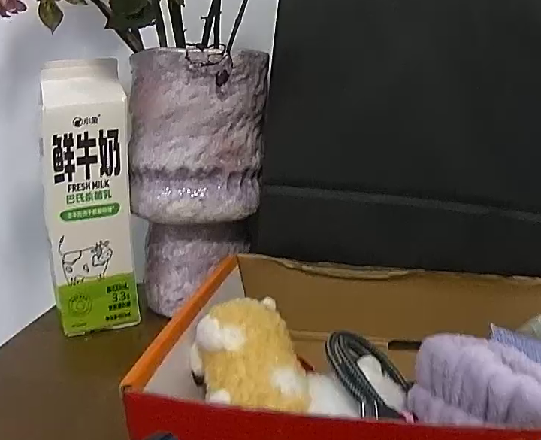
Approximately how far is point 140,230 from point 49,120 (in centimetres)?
14.5

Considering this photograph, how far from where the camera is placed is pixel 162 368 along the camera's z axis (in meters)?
0.287

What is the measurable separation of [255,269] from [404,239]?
0.410 feet

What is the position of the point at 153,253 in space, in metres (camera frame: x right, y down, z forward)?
(-0.108, 0.029, 0.511)

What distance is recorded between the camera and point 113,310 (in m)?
0.483

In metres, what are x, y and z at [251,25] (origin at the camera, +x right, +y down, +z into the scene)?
(-0.025, -0.201, 0.558)

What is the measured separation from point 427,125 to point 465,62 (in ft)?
0.198

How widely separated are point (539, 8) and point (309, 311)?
31.3cm

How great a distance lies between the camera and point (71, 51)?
1.972 ft

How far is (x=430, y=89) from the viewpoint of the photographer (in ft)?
1.392

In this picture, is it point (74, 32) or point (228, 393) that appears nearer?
point (228, 393)

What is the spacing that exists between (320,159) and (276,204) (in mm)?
51

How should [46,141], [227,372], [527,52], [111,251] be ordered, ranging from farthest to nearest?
[111,251] > [46,141] > [527,52] > [227,372]

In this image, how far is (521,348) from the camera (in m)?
0.347

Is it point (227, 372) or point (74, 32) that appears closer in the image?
point (227, 372)

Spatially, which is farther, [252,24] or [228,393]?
[252,24]

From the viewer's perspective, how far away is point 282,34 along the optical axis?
442mm

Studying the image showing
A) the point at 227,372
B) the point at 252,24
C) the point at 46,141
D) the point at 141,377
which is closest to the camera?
the point at 141,377

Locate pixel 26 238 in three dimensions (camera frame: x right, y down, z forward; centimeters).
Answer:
(-30.9, 1.4, 66.2)

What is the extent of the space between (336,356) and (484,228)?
200 millimetres

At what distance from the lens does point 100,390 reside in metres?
0.383

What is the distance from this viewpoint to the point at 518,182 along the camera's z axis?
1.367 ft

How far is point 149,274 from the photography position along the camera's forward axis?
0.519 metres
